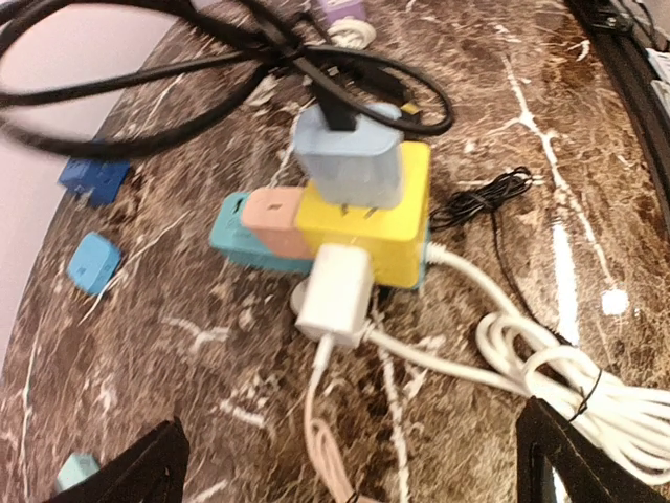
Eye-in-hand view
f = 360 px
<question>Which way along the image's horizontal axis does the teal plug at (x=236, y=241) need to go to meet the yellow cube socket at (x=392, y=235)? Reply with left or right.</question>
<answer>right</answer>
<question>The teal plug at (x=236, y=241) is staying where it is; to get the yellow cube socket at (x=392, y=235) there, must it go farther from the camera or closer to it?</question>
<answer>farther</answer>
